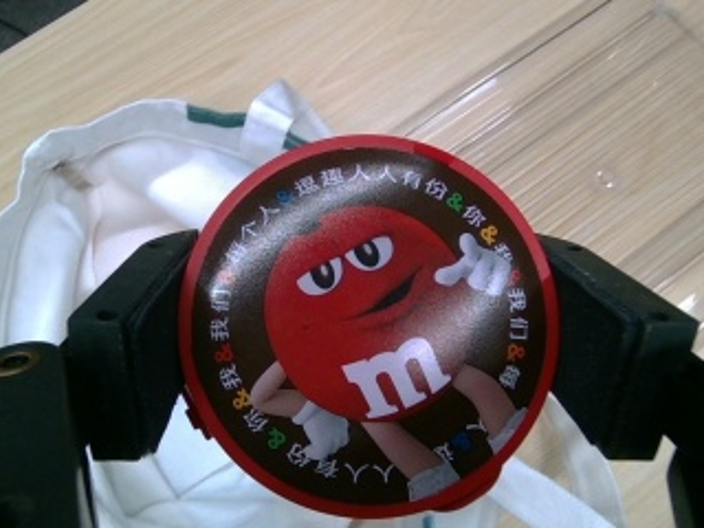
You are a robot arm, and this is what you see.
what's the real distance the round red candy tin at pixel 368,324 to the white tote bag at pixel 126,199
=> 26.8 cm
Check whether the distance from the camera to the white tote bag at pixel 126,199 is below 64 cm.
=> yep
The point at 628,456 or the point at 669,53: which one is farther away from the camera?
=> the point at 669,53
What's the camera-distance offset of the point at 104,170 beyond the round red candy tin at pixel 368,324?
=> 20.6 cm
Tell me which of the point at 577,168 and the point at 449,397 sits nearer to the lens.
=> the point at 449,397
